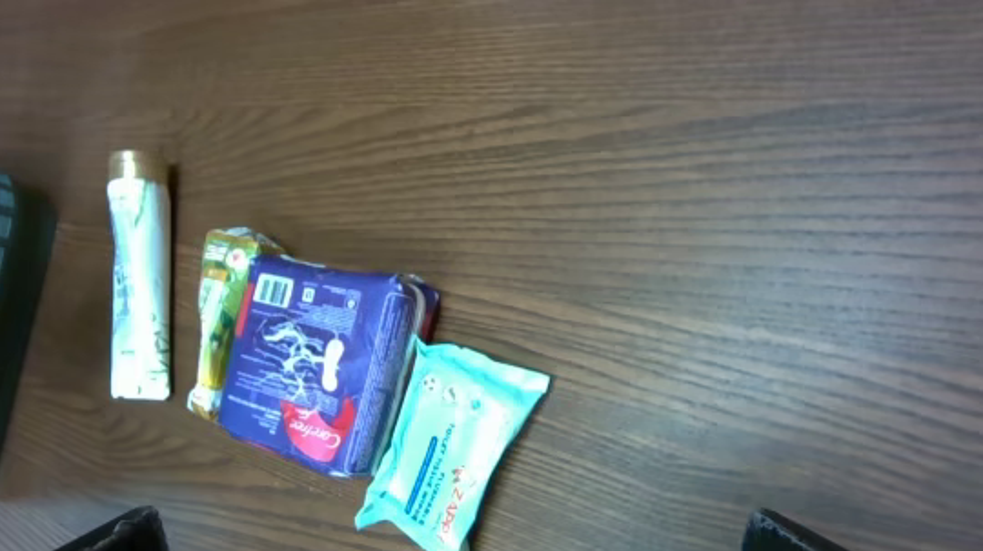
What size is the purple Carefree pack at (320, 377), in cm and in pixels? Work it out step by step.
Actual size ≈ 11.8 cm
Opposite edges: (300, 461), (347, 272)
Apparent size = √((347 − 300)² + (461 − 272)²) = 195 px
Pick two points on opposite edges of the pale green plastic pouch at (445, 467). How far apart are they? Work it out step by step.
Actual size ≈ 11.7 cm
Opposite edges: (420, 544), (483, 357)
Apparent size = √((483 − 420)² + (544 − 357)²) = 197 px
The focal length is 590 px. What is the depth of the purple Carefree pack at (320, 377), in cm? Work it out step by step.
Distance from the camera = focal length × actual size / apparent size = 590 × 11.8 / 195 = 35.7 cm
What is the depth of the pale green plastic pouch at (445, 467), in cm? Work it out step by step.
Distance from the camera = focal length × actual size / apparent size = 590 × 11.7 / 197 = 35.0 cm
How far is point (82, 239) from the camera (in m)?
0.593
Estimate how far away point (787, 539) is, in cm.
8.1
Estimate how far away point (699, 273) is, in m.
0.316
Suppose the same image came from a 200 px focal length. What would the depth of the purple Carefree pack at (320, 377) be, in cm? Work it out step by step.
Distance from the camera = focal length × actual size / apparent size = 200 × 11.8 / 195 = 12.1 cm
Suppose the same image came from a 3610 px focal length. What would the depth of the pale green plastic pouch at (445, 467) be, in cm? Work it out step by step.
Distance from the camera = focal length × actual size / apparent size = 3610 × 11.7 / 197 = 214.4 cm
